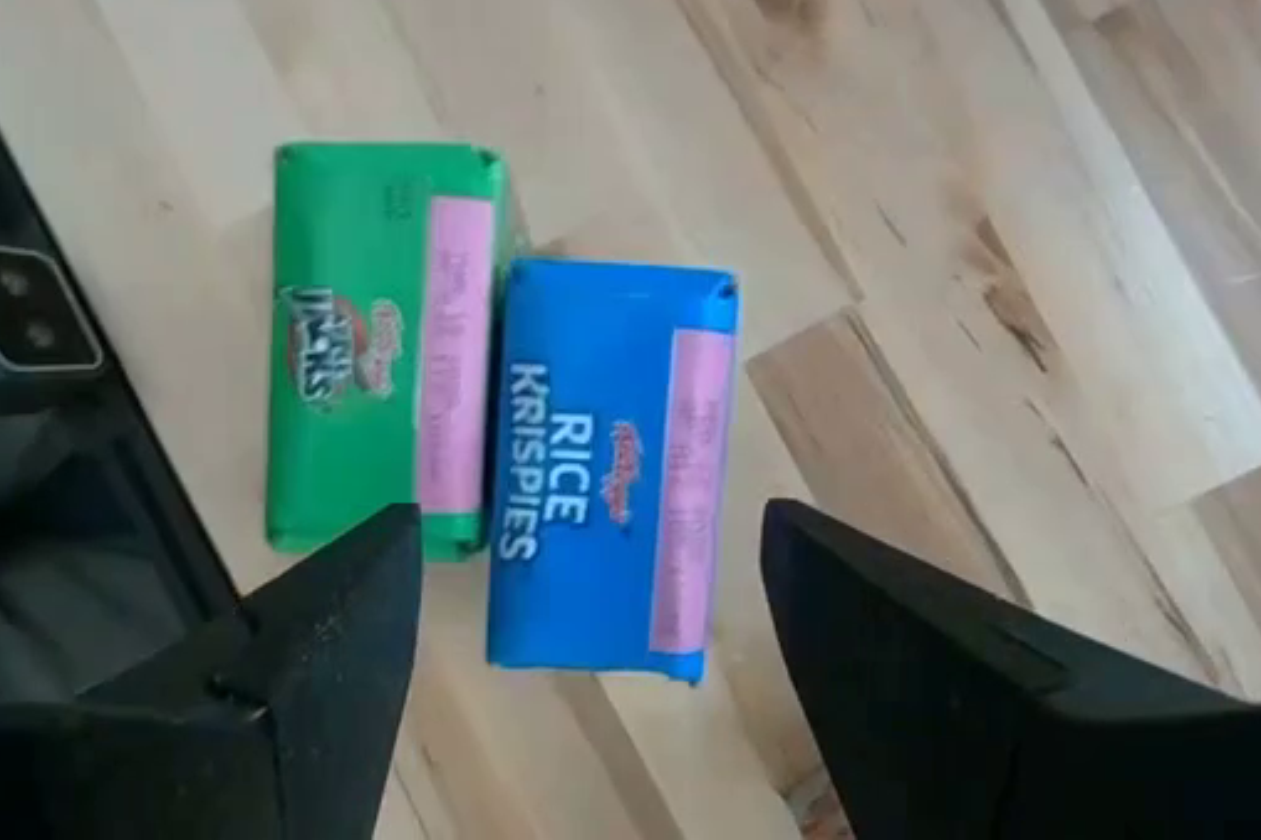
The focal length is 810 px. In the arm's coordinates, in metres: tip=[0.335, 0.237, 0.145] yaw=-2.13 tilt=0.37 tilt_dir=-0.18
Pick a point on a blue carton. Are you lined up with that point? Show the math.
Blue carton: at (618, 358)
Spot straight below the gripper: (612, 502)
Offset right in the image ≈ 0.001 m
Offset up in the image ≈ 0.024 m
Image right, in the arm's axes = (cos(yaw), sin(yaw)) = (cos(-2.13), sin(-2.13)) = (-0.531, -0.848)
Image up, in the arm's axes = (-sin(yaw), cos(yaw)) = (0.848, -0.531)
Move = offset right × image right + offset up × image up = 0.001 × (-0.531, -0.848) + 0.024 × (0.848, -0.531) = (0.020, -0.014) m
Target = tip + move = (0.335, 0.237) + (0.020, -0.014) = (0.355, 0.223) m
Length of the move = √(0.020² + (-0.014)²) = 0.024 m
Lined up (within 0.02 m)? 0.024 ≥ 0.02, so no
